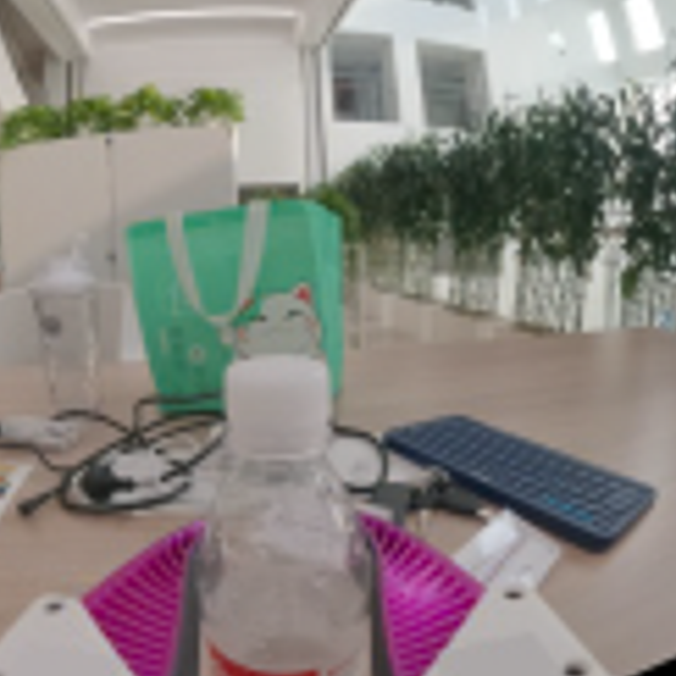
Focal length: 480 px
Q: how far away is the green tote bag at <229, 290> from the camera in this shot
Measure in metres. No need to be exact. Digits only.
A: 0.6
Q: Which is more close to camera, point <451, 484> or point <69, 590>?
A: point <69, 590>
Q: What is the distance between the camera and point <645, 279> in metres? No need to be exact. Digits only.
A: 2.1
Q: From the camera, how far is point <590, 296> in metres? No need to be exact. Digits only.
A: 2.7
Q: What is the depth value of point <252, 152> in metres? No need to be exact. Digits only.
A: 6.2
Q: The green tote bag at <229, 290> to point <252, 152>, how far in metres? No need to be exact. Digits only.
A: 6.3
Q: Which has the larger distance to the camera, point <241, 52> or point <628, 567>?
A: point <241, 52>
